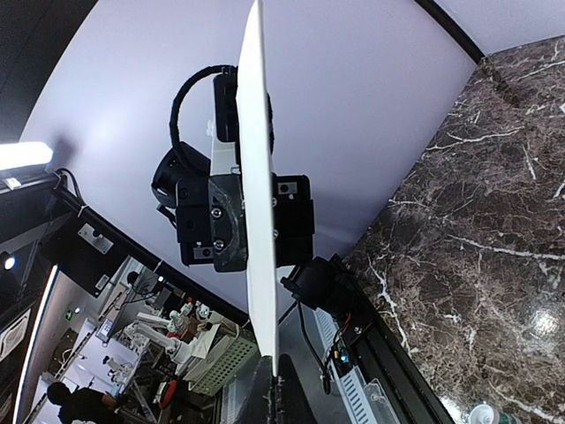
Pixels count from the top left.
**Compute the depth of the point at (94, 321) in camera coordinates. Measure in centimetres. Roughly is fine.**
About 341 centimetres.

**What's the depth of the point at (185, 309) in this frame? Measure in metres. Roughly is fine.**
About 1.18 metres.

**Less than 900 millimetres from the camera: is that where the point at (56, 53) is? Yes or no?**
No.

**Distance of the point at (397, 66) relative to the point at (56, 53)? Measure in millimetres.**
About 3112 millimetres.

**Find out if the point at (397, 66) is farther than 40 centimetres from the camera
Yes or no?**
Yes.

